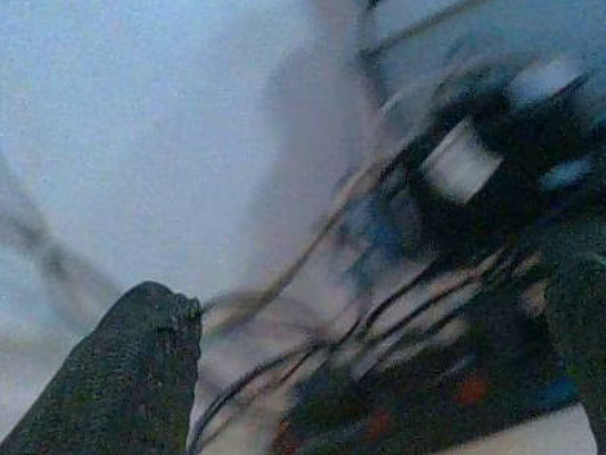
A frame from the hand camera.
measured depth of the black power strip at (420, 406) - 308mm
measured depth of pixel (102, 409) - 70mm
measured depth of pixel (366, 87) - 606mm
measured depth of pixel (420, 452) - 307mm
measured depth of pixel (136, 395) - 76mm
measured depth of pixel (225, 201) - 479mm
